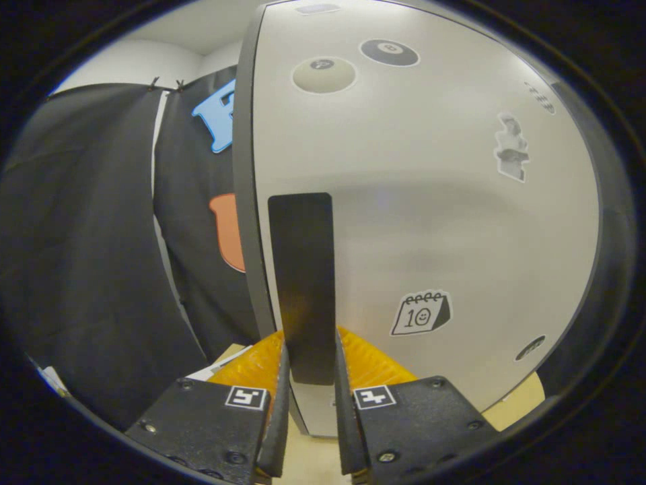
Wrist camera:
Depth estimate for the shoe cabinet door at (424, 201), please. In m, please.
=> 0.125 m.
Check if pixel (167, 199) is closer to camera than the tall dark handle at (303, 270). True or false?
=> False.
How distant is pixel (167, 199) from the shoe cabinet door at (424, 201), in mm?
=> 916 mm.
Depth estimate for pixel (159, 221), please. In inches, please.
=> 29.0 in.
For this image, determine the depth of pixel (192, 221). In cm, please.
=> 69.6 cm.
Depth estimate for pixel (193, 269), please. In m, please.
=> 0.728 m.
